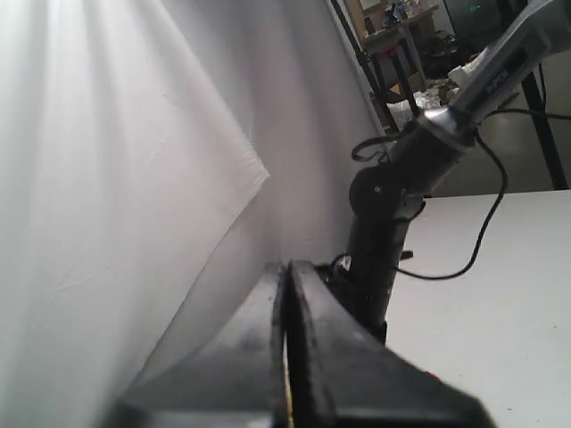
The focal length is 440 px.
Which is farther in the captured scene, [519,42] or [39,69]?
[39,69]

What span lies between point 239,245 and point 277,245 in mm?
101

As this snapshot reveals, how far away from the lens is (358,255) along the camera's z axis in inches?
17.65

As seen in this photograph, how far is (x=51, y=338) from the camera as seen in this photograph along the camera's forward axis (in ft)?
2.52

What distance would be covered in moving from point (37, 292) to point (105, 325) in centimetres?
13.4

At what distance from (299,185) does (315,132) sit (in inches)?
5.51

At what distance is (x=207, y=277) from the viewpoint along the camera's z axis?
948mm

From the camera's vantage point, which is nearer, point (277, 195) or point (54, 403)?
point (54, 403)

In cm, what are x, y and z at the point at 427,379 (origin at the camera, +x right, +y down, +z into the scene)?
(2.1, 2.7, 6.4)

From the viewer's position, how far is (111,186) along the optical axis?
83.5cm

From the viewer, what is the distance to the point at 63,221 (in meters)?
0.79

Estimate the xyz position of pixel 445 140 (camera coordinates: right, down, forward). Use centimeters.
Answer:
(14.3, -4.8, 39.0)

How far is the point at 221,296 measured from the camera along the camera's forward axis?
974mm

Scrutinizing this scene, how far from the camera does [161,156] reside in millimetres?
886

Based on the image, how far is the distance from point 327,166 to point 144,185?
17.87 inches

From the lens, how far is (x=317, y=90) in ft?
3.54

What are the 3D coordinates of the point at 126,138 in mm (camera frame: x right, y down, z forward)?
(-304, -107, 851)

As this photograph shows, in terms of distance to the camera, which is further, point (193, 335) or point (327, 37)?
point (327, 37)

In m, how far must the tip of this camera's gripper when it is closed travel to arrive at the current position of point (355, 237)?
0.34

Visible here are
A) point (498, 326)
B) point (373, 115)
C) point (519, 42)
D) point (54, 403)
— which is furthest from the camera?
point (373, 115)

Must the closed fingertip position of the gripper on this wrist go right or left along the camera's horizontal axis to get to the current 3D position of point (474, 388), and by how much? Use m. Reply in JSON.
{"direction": "right", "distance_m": 0.208}

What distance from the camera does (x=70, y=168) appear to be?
797 millimetres

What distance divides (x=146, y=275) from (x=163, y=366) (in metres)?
0.20

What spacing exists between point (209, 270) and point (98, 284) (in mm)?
224

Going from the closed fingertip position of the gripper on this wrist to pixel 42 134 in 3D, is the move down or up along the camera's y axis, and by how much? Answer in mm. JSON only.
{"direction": "up", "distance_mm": 137}

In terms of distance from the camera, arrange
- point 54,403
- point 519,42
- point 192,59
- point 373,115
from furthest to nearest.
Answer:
point 373,115
point 192,59
point 54,403
point 519,42

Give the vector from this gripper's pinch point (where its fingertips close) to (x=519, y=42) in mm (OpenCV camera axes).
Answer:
(191, -156, 243)
